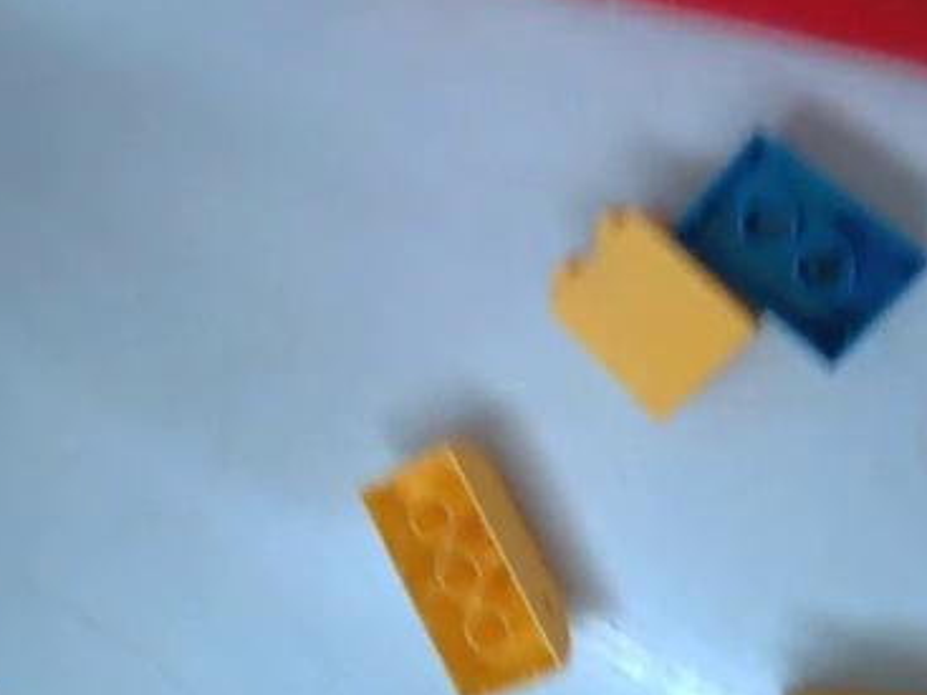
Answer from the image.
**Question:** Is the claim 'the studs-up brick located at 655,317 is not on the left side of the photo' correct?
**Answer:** yes

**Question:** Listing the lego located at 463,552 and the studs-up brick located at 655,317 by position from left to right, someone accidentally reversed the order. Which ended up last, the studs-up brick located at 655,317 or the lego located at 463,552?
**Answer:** the lego

